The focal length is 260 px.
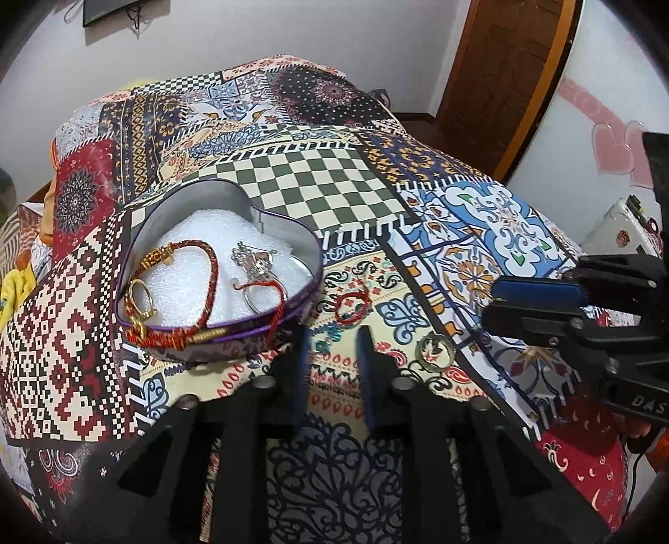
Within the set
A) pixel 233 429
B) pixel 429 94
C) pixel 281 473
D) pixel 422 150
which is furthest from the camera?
pixel 429 94

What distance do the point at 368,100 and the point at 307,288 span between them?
0.57 meters

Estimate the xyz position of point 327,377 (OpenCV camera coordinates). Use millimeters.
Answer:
(-4, 49, 109)

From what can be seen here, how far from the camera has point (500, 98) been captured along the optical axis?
1110 millimetres

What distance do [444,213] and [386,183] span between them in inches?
2.19

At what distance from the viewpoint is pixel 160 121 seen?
1.048 feet

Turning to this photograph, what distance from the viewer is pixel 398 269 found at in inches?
6.08

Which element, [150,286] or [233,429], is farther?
[150,286]

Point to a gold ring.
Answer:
(435, 354)

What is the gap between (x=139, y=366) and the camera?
0.10m

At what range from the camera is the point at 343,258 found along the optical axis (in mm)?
155

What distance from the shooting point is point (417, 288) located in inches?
5.80

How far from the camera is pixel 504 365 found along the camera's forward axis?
0.12 metres

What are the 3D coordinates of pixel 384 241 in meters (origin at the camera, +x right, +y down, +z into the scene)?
(0.032, -0.019, 0.168)

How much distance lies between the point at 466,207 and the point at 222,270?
201 millimetres

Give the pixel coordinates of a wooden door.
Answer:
(502, 75)

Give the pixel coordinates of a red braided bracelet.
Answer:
(209,268)

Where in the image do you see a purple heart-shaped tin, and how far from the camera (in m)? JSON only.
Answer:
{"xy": [301, 301], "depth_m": 0.108}

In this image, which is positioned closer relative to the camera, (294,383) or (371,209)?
(294,383)

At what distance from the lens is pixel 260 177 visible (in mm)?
183

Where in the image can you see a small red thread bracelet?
(353, 308)
